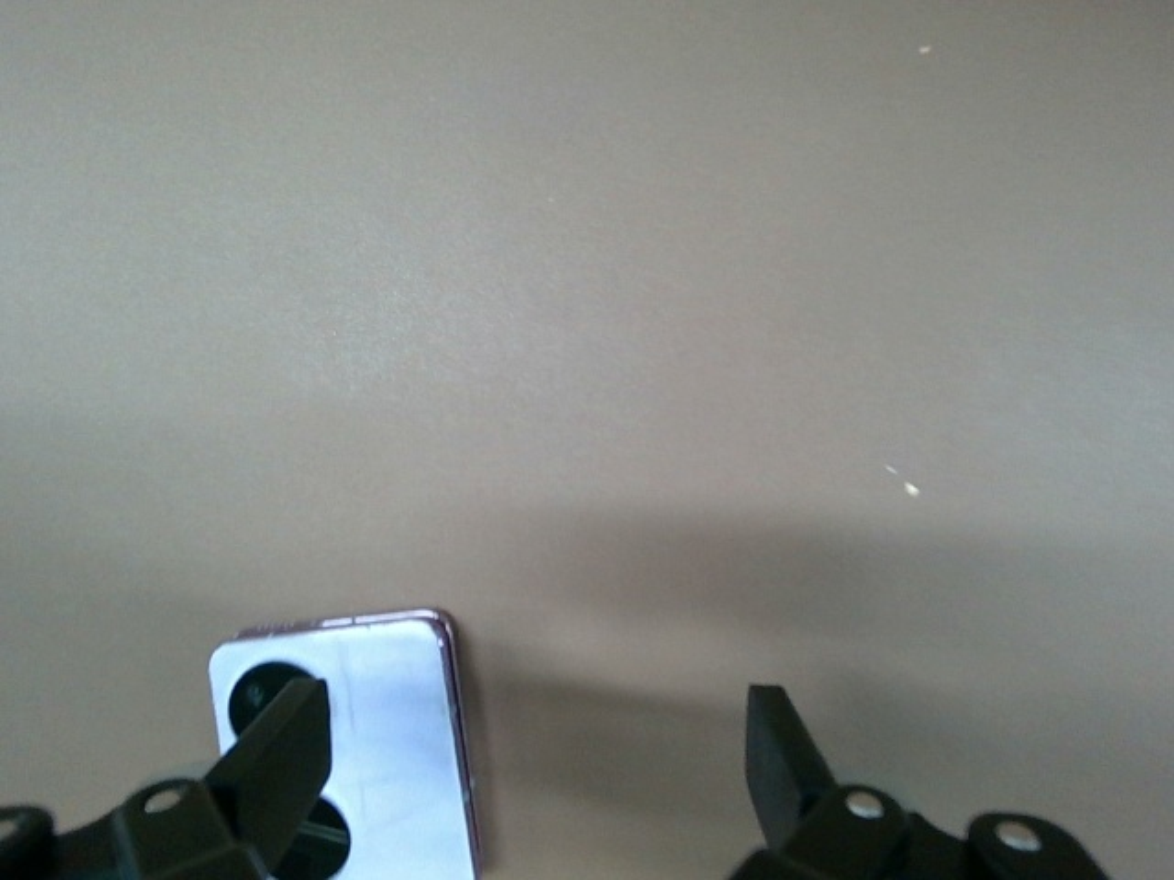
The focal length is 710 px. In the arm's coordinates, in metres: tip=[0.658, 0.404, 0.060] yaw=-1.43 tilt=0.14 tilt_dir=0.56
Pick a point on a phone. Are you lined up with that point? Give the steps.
Phone: at (393, 816)
Spot straight below the gripper: (568, 630)
Offset right in the image ~ -0.054 m
Offset up in the image ~ -0.054 m
Image right, in the arm's axes = (cos(yaw), sin(yaw)) = (cos(-1.43), sin(-1.43)) = (0.140, -0.990)
Image up, in the arm's axes = (-sin(yaw), cos(yaw)) = (0.990, 0.140)
Move = offset right * image right + offset up * image up = -0.054 * (0.140, -0.990) + (-0.054) * (0.990, 0.140) = (-0.061, 0.046) m
New position = tip + move = (0.658, 0.404) + (-0.061, 0.046) = (0.597, 0.450) m
Distance to move = sqrt((-0.061)**2 + 0.046**2) = 0.076 m
Lined up (within 0.02 m)? 0.076 >= 0.02, so no
